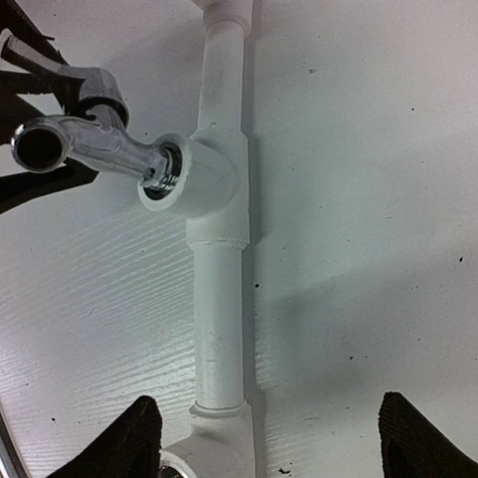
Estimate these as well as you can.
Does the faucet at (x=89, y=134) come after or before the image centre in a right-to-left scan?
after
If the hand sits mid-frame, which side of it, left or right, has less room to spare because of the faucet?
left
